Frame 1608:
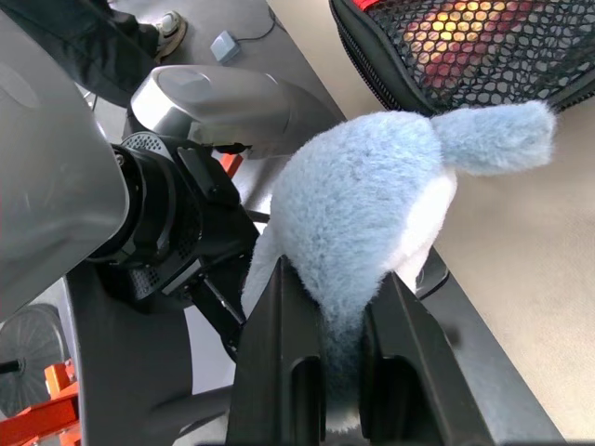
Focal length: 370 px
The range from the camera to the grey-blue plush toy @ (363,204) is 7cm.
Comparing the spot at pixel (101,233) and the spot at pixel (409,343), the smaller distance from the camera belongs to the spot at pixel (409,343).
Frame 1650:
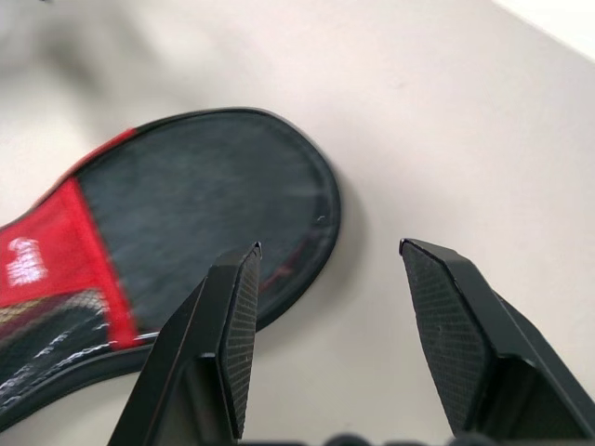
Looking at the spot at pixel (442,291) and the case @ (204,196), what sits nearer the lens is the spot at pixel (442,291).
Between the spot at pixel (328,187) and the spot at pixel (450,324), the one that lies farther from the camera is the spot at pixel (328,187).
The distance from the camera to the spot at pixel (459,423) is 7cm.
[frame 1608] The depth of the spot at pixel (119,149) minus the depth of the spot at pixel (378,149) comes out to 16cm.
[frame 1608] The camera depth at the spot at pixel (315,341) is 6cm.
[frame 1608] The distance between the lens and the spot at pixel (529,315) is 18cm.
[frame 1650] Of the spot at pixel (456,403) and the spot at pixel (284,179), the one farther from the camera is the spot at pixel (284,179).
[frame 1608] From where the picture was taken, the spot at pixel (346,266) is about 7cm away.
